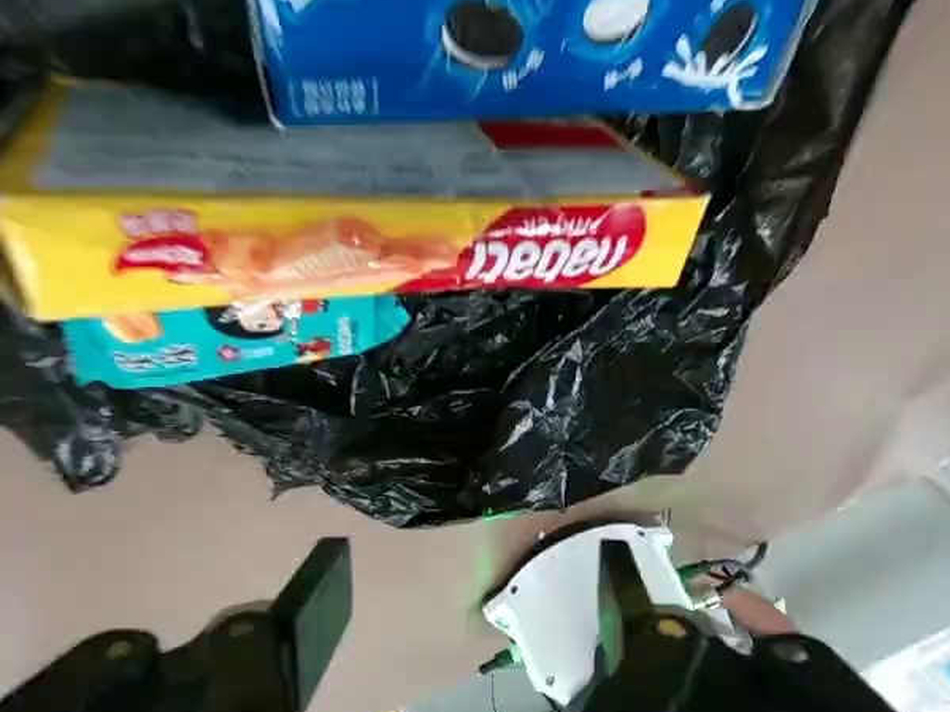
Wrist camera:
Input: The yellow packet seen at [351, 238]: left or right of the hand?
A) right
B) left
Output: B) left
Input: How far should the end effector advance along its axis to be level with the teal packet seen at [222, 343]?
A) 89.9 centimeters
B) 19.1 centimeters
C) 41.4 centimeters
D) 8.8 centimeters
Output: D) 8.8 centimeters
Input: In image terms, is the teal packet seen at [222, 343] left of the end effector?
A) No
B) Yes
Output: B) Yes
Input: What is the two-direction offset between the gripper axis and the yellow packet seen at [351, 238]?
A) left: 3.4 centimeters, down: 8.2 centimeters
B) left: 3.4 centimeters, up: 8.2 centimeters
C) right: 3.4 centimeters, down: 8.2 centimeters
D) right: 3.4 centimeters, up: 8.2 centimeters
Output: B) left: 3.4 centimeters, up: 8.2 centimeters
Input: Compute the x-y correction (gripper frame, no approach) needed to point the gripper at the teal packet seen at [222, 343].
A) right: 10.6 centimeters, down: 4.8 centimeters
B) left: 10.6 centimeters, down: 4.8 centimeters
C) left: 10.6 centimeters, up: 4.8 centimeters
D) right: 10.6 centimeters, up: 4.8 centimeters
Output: C) left: 10.6 centimeters, up: 4.8 centimeters
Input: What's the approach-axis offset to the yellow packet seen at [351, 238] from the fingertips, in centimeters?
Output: 1.6 centimeters
